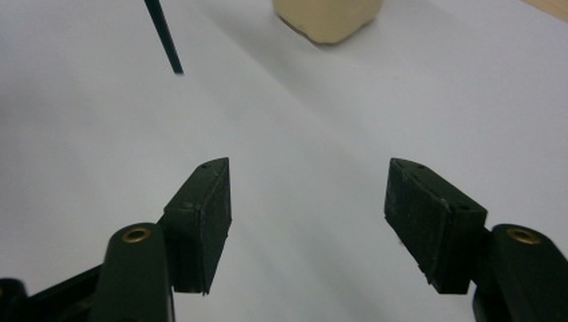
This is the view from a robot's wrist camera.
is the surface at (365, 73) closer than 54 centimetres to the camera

Yes.

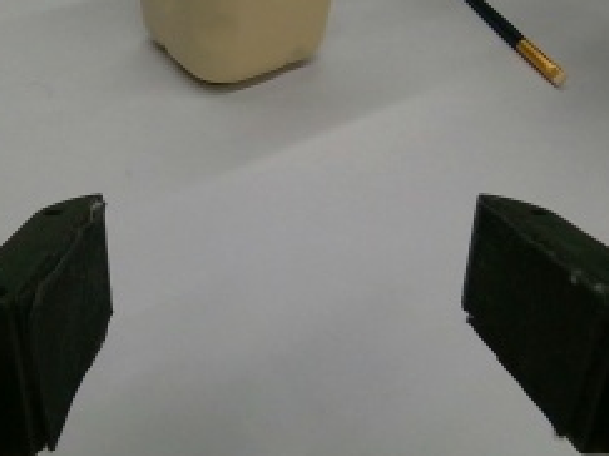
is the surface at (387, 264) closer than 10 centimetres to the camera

No.

